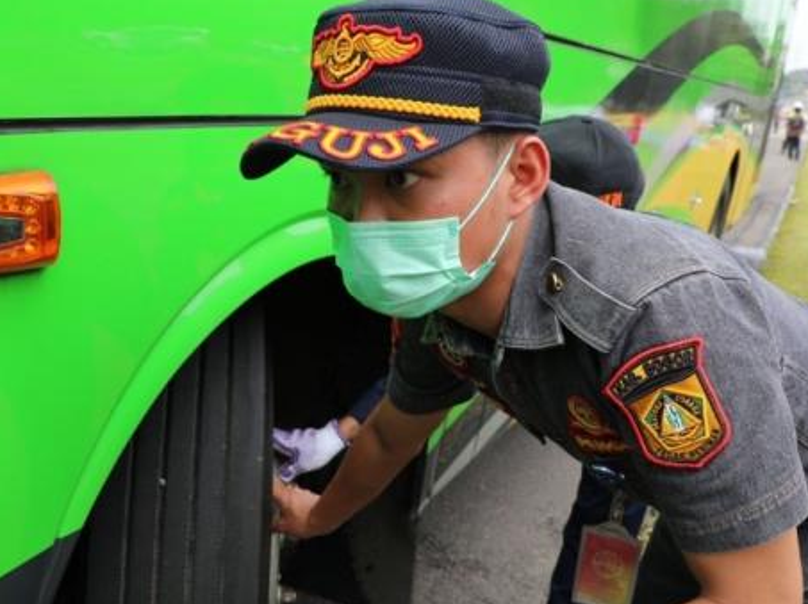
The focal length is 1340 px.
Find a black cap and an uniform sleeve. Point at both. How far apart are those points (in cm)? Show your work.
Black cap: pixel (411, 81), depth ≈ 101.3 cm
Uniform sleeve: pixel (710, 414), depth ≈ 103.7 cm
Gap in the image plane ≈ 34.4 cm
Depth gap = 103.7 - 101.3 = 2.4 cm
Distance = sqrt(gap in the image plane^2 + depth gap^2) = sqrt(34.4^2 + 2.4^2) = 34.5 cm
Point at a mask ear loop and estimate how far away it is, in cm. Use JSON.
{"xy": [489, 187], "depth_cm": 109.0}
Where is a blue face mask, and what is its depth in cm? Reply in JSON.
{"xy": [411, 259], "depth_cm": 111.4}
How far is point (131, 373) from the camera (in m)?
1.202
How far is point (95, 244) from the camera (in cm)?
112.4
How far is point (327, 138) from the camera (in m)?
1.012
